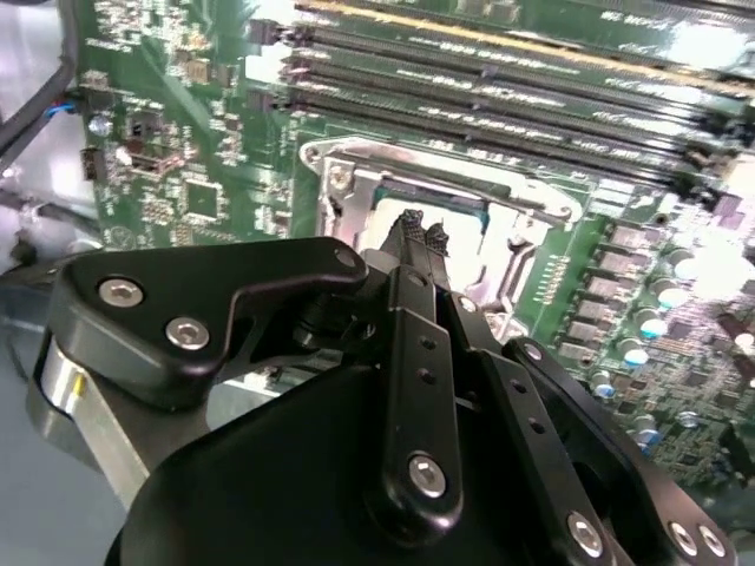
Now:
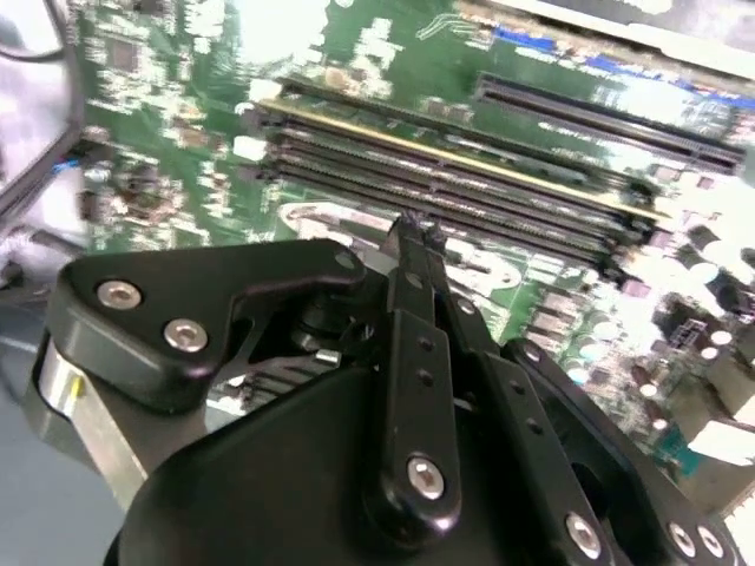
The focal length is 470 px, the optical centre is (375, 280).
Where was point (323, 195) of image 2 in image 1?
[348, 128]
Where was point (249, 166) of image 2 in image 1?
[262, 94]
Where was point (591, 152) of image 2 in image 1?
[666, 44]
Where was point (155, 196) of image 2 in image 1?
[162, 146]
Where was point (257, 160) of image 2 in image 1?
[271, 85]
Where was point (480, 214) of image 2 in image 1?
[531, 135]
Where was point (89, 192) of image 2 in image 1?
[92, 149]
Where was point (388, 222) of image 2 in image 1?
[424, 154]
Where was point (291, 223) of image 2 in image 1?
[313, 165]
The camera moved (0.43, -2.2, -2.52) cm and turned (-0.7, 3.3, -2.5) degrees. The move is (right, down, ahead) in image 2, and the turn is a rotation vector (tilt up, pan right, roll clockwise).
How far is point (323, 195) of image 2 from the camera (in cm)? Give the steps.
Same point in image 1: (348, 128)
Lens distortion: small
Corrected for the turn = (348, 128) rotated by (0.7, -3.3, 2.5) degrees = (327, 119)
Shift in y = 119 - 195 = -76 px
Pixels from centre = 119 - 280 = -161 px
Depth = (focal length × move down - pixels from centre × move ahead) / shift = (470 × (-2.2) - (-161) × (-2.52)) / (-76) = (-1034 - 405.72) / (-76) = -1439.72 / (-76) = 18.9 cm
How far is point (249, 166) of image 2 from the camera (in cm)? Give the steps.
Same point in image 1: (262, 94)
Lens distortion: small
Corrected for the turn = (262, 94) rotated by (0.7, -3.3, 2.5) degrees = (241, 79)
Shift in y = 79 - 166 = -87 px
Pixels from centre = 79 - 280 = -201 px
Depth = (focal length × move down - pixels from centre × move ahead) / shift = (470 × (-2.2) - (-201) × (-2.52)) / (-87) = (-1034 - 506.52) / (-87) = -1540.52 / (-87) = 17.7 cm
